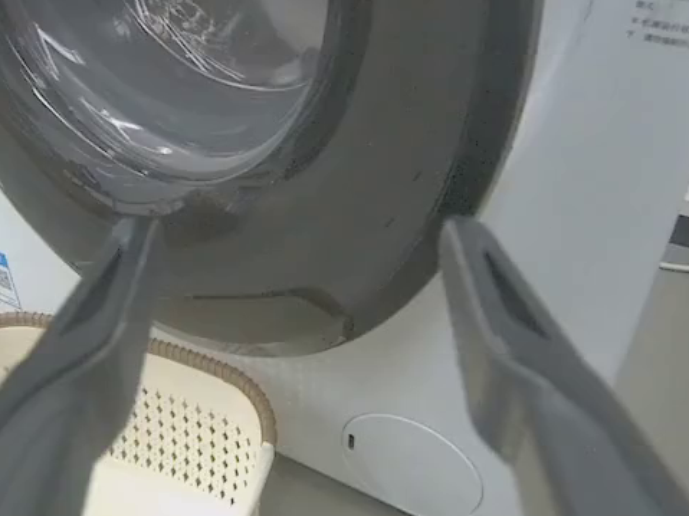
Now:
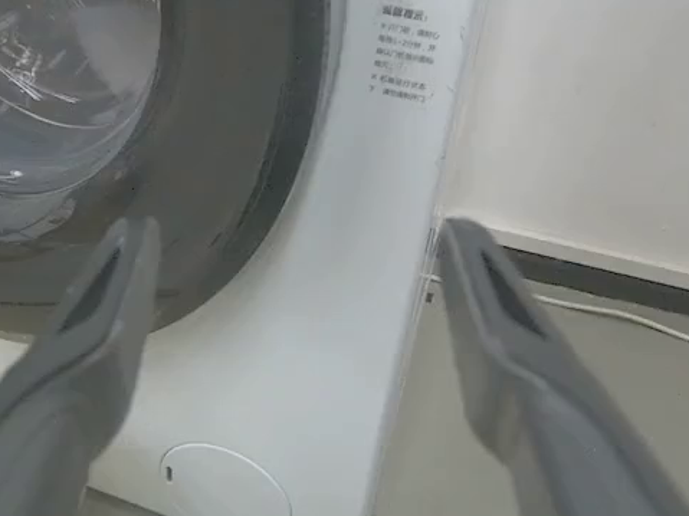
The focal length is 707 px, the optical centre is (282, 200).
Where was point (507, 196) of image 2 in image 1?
out of view
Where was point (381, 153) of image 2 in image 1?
[633, 109]
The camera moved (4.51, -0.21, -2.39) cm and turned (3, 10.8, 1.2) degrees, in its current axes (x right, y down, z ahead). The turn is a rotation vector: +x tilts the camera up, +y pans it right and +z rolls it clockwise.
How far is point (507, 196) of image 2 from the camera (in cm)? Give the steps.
Match in image 1: out of view, so can't triangulate
Estimated depth: about 94.2 cm
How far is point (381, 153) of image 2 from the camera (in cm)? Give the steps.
Match in image 1: (633, 109)
Lens distortion: small
Without the rotation = (633, 109) rotated by (-3, -10.8, -1.2) degrees = (477, 146)
Disparity in x = 477 - 381 = 96 px
Pixels from centre = 477 - 282 = 195 px
Depth = (focal length * move right - pixels from centre * move ahead) / disparity = (707 * 4.51 - 195 * (-2.39)) / 96 = (3188.57 - (-466.05)) / 96 = 3654.62 / 96 = 38.1 cm
